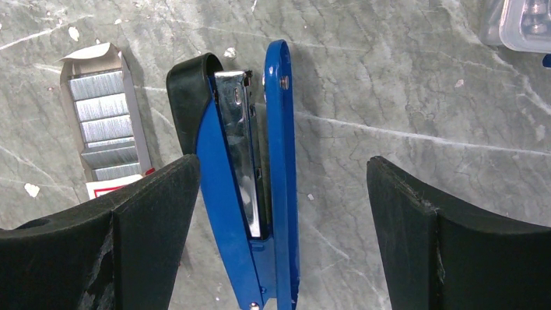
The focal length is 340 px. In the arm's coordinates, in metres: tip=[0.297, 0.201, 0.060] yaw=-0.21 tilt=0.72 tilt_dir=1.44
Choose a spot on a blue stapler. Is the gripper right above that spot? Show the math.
Blue stapler: at (251, 205)
Spot straight below the gripper: (287, 152)
Error right in the image: about -0.020 m
Error up in the image: about -0.031 m
Image right, in the arm's axes = (cos(yaw), sin(yaw)) = (cos(-0.21), sin(-0.21)) = (0.978, -0.208)
Image up, in the arm's axes = (-sin(yaw), cos(yaw)) = (0.208, 0.978)
Move = error right * image right + error up * image up = -0.020 * (0.978, -0.208) + (-0.031) * (0.208, 0.978) = (-0.026, -0.026) m
New position = tip + move = (0.297, 0.201) + (-0.026, -0.026) = (0.271, 0.175) m
Distance to move = sqrt((-0.026)^2 + (-0.026)^2) = 0.037 m
Lined up (within 0.02 m)? 0.037 >= 0.02, so no
